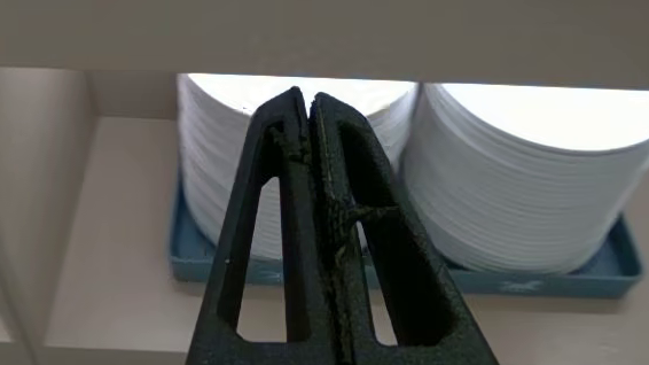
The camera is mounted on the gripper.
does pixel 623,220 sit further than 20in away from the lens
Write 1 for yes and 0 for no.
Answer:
1
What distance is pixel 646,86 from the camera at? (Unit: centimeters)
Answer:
51.0cm
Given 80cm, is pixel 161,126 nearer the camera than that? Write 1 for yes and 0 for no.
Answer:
0
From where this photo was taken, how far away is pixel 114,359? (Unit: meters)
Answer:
0.810m
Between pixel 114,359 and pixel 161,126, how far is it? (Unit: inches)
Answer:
12.6in
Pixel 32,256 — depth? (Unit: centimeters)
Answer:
73.2cm
